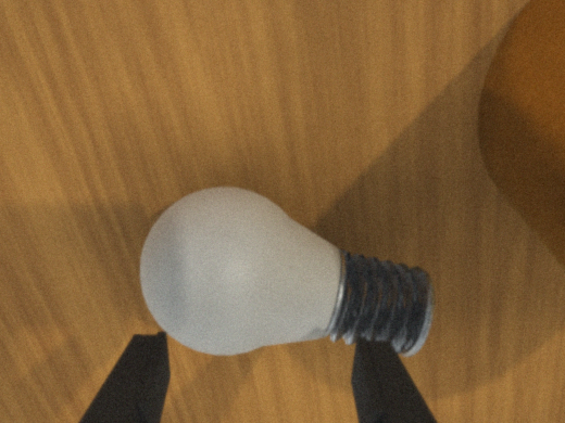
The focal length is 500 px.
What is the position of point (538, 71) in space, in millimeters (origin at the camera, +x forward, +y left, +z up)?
(110, -54, 30)

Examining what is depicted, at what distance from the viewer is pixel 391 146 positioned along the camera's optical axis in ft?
0.474

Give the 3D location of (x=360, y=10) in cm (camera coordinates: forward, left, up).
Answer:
(12.7, -1.9, 5.0)

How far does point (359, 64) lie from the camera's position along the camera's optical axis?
13.4 centimetres

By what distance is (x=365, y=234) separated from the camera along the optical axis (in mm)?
158

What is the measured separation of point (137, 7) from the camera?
127 mm

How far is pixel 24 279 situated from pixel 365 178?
0.395ft

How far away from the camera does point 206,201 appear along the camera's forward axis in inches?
4.91

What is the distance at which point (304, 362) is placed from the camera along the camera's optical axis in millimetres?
184

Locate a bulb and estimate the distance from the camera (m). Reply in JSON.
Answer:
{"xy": [272, 281], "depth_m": 0.119}

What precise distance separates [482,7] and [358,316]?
0.272ft

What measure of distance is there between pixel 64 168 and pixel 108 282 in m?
0.043

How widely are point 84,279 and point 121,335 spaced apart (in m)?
0.027

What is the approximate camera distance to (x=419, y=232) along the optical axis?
15.7 centimetres

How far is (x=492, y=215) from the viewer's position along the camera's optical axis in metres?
0.154
